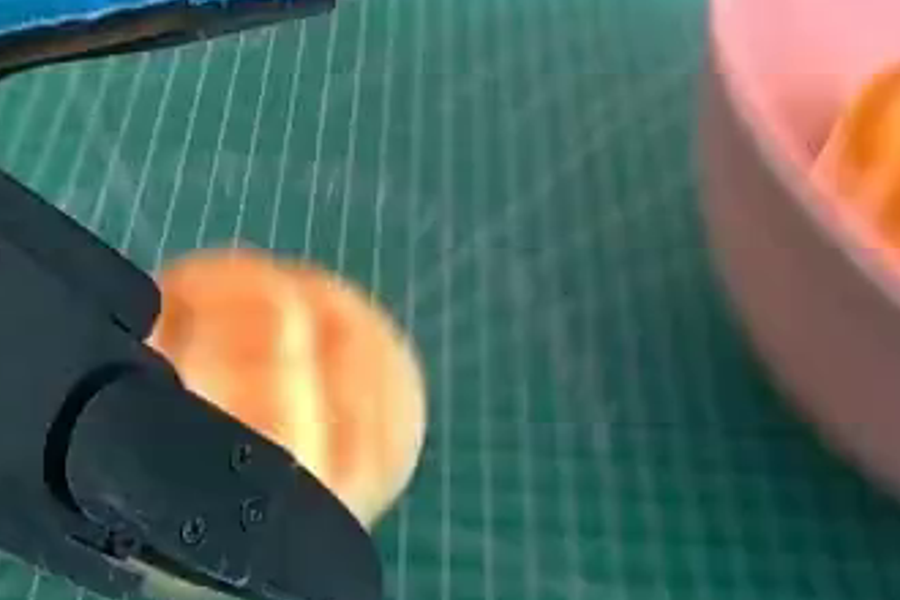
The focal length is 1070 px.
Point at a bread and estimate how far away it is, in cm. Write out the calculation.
Position in the image: (274, 339)
Endpoints: (178, 263), (418, 451)
Size in pixels = √((418 − 178)² + (451 − 263)²) = 305 px
Actual size ≈ 6.4 cm
Depth = focal length × actual size ÷ size in pixels = 1070 × 6.4 ÷ 305 = 22.5 cm
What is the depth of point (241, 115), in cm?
32.0
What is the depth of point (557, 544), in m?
0.239
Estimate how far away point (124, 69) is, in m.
0.329
